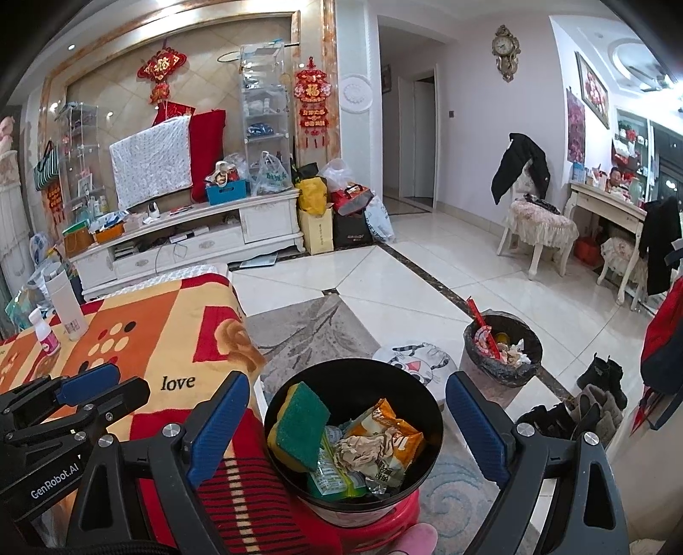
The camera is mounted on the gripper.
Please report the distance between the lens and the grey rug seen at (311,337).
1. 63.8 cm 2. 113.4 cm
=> 2. 113.4 cm
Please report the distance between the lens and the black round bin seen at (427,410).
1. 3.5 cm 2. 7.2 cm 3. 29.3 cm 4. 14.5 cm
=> 3. 29.3 cm
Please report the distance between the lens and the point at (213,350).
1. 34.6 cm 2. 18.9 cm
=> 1. 34.6 cm
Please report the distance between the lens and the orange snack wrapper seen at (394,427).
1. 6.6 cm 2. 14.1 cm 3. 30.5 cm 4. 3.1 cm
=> 3. 30.5 cm
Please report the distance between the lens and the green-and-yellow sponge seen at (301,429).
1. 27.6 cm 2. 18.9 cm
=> 1. 27.6 cm
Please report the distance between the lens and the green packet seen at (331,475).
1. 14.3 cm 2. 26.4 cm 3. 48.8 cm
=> 2. 26.4 cm
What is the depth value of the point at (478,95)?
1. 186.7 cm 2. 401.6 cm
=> 1. 186.7 cm
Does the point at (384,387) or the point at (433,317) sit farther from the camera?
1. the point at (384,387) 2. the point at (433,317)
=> 2. the point at (433,317)
